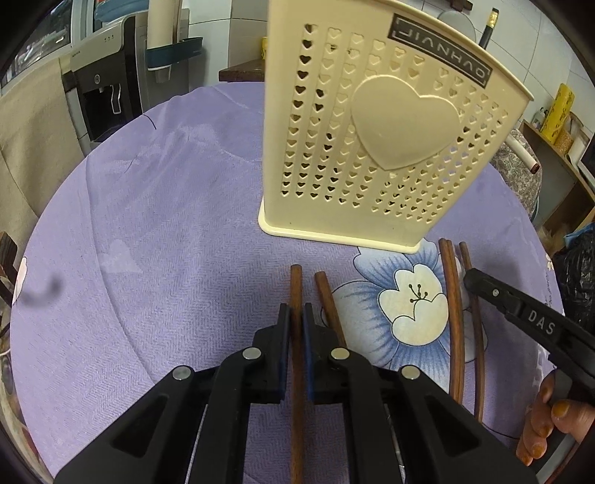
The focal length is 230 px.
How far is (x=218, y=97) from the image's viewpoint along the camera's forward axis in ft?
0.951

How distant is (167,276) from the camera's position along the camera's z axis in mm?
130

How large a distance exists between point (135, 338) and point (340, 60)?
0.572 ft

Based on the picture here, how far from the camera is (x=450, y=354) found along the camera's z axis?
0.123 m

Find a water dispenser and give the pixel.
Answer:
(99, 89)

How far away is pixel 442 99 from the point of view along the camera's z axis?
6.8cm

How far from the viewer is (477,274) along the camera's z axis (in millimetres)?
136

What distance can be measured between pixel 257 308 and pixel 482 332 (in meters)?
0.178

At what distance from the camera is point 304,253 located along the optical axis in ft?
0.511

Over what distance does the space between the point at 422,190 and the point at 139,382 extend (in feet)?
0.667

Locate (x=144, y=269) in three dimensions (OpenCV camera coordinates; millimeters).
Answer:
(-104, 13, 130)

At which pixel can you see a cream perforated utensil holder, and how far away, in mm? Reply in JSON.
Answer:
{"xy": [375, 149], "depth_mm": 99}

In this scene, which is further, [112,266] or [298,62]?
[112,266]

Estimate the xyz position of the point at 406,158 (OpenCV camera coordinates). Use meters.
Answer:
(0.056, -0.047, 0.100)

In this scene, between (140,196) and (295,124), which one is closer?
(295,124)

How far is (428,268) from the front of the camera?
16.2 cm

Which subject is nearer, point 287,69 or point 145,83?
point 287,69

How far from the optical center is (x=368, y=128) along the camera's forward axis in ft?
0.294

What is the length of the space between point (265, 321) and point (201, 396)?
6.5cm
